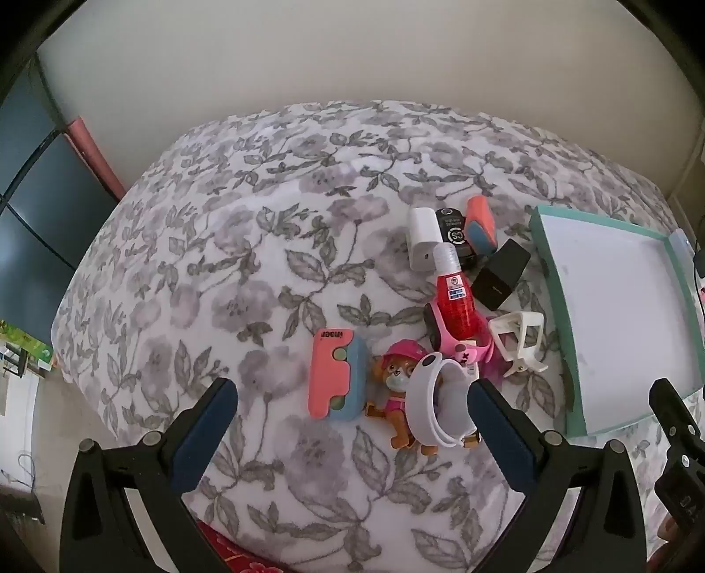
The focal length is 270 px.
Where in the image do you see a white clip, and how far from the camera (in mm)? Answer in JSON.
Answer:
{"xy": [522, 340], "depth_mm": 159}

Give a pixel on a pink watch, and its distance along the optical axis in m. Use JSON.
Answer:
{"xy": [445, 340], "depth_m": 0.180}

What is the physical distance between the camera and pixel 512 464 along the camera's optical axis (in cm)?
6.5

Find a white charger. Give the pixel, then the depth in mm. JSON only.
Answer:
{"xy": [423, 238], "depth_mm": 211}

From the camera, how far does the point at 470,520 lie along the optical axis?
141 millimetres

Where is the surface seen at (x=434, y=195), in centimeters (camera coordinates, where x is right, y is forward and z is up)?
(9.7, 28.6, 12.5)

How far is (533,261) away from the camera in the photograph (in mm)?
230

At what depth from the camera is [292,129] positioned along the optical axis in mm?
417

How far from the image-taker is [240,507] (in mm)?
167

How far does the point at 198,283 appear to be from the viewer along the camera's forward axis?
0.280 m

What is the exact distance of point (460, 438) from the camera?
148mm

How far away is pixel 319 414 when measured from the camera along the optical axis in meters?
0.182

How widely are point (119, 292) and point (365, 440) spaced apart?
410 millimetres

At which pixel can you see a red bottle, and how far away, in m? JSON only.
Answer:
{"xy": [454, 300], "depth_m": 0.192}

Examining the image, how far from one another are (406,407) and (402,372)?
0.028 meters

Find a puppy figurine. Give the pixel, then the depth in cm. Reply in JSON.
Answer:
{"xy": [396, 392], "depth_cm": 17.8}

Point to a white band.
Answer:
(436, 401)

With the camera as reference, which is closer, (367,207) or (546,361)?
(546,361)

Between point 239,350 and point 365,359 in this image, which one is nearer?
point 365,359

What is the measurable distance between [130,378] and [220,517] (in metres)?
0.197

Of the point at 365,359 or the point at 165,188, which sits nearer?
the point at 365,359

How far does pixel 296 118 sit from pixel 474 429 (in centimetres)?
56.9

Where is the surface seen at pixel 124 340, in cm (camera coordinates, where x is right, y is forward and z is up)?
(-30.2, 26.4, -5.0)
